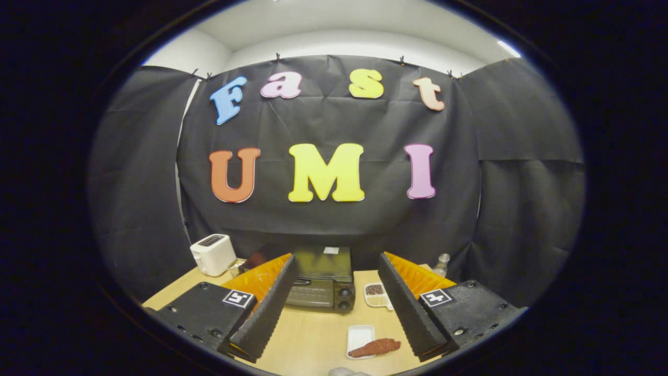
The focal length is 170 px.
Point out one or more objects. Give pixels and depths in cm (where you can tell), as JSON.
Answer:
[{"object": "oven", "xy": [321, 284], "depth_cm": 37.0}, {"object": "table", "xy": [313, 334]}, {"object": "bottle", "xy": [441, 265], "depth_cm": 45.8}, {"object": "toaster", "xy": [213, 254], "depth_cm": 50.6}, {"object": "small white tray", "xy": [360, 337]}]

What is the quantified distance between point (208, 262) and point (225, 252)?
128 millimetres

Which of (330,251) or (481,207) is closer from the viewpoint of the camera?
(330,251)

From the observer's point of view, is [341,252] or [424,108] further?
[424,108]

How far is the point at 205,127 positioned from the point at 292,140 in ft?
2.033

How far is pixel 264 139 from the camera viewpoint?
754mm

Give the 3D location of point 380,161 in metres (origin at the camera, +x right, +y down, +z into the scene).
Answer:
(0.197, -0.156, 0.774)

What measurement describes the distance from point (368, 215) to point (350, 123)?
519 mm

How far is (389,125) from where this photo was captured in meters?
0.765

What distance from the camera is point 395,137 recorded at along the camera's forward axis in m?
0.764

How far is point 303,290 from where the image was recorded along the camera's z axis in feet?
1.259

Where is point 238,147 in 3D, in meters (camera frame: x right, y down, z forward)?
(-0.530, -0.262, 0.742)

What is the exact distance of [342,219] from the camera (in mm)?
766

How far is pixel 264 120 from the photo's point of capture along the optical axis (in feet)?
2.434

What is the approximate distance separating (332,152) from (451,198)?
0.688m

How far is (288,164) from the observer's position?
774 mm

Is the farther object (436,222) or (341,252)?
(436,222)

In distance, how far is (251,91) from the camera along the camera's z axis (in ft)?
2.333
